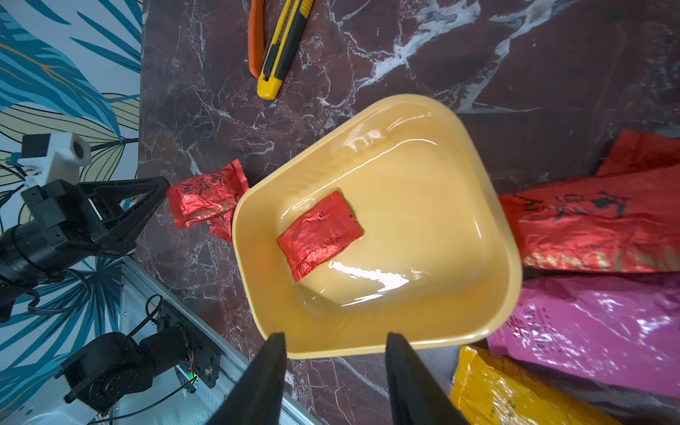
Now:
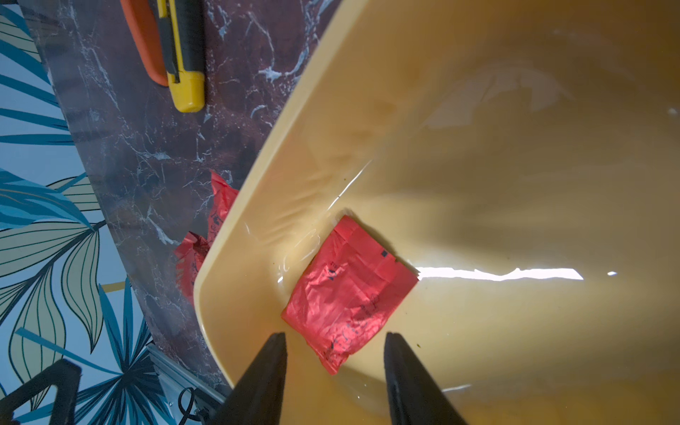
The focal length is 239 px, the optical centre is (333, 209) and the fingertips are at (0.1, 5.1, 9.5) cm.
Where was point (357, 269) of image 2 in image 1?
[334, 219]
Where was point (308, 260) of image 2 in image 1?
[305, 211]
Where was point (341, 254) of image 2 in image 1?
[328, 209]
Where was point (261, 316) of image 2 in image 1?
[262, 238]
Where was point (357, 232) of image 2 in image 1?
[340, 201]
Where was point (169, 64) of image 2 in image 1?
[266, 69]
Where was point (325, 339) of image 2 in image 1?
[303, 252]
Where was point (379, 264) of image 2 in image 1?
[346, 220]
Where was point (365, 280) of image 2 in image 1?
[336, 226]
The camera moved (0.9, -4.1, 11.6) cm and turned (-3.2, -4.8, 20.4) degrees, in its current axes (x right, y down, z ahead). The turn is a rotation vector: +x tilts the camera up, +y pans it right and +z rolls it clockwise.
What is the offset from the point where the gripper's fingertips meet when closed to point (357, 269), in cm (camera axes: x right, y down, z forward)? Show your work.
Match in image 1: (334, 219)
Lens distortion: small
Without the rotation = (334, 219) rotated by (3.2, 4.8, -20.4) degrees = (355, 201)
Shift in y = 201 − 269 = -68 px
Pixels from centre = 201 − 209 = -8 px
Depth = (focal length × move down − pixels from centre × move ahead) / shift = (239 × (-4.1) − (-8) × 11.6) / (-68) = (-979.9 − (-92.8)) / (-68) = -887.1 / (-68) = 13.0 cm
Right of the camera ≈ 1.3 cm
Down from the camera ≈ 3.1 cm
From the fingertips = (right, down, depth) − fingertips = (1.3, 3.1, 13.0) − (0.1, 5.1, 9.5) = (1.2, -2.0, 3.5) cm
Would the fingertips close on that exact spot? no
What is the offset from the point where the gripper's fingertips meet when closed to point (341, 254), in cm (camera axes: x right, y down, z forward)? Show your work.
Match in image 1: (328, 209)
Lens distortion: small
Without the rotation = (328, 209) rotated by (3.2, 4.8, -20.4) degrees = (346, 194)
Shift in y = 194 − 254 = -60 px
Pixels from centre = 194 − 209 = -15 px
Depth = (focal length × move down − pixels from centre × move ahead) / shift = (239 × (-4.1) − (-15) × 11.6) / (-60) = (-979.9 − (-174)) / (-60) = -805.9 / (-60) = 13.4 cm
Right of the camera = (x − centre x) × depth / focal length = (341 − 333) × 13.4 / 239 = 0.4 cm
Down from the camera = (y − centre y) × depth / focal length = (254 − 209) × 13.4 / 239 = 2.5 cm
From the fingertips = (right, down, depth) − fingertips = (0.4, 2.5, 13.4) − (0.1, 5.1, 9.5) = (0.3, -2.6, 3.9) cm
Would the fingertips close on that exact spot? no
